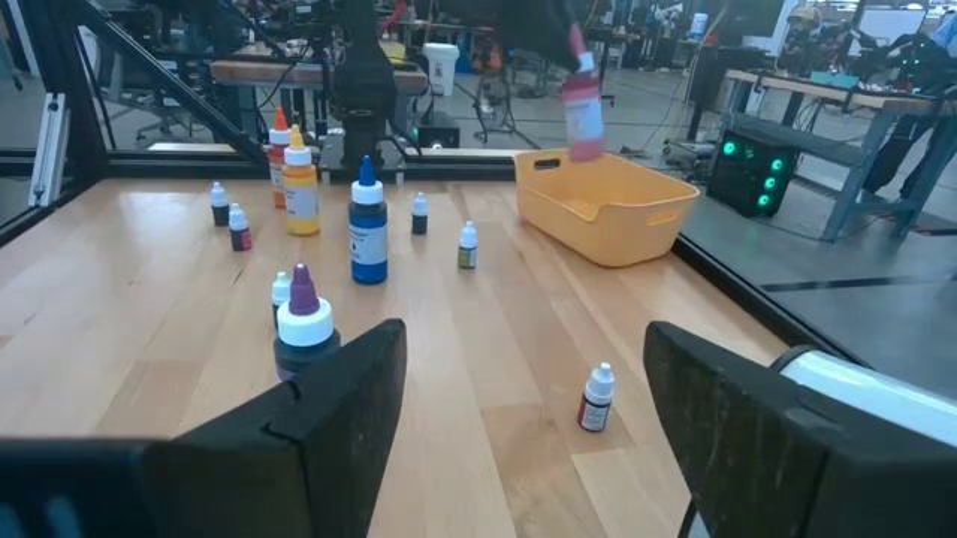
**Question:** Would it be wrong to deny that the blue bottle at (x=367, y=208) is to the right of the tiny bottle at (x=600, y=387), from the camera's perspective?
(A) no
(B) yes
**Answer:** A

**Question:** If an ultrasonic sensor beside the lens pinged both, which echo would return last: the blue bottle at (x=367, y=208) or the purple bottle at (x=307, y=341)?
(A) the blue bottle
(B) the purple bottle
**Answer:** A

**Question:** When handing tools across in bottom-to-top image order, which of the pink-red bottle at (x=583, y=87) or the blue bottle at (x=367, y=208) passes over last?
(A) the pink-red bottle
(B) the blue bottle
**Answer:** A

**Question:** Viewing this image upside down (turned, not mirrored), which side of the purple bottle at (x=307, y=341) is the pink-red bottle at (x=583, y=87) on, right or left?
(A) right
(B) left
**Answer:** B

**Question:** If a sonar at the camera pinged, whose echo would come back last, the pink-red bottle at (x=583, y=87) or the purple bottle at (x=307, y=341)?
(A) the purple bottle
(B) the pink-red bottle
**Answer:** B

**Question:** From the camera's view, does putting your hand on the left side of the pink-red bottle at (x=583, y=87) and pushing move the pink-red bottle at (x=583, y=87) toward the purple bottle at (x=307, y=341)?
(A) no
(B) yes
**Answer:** A

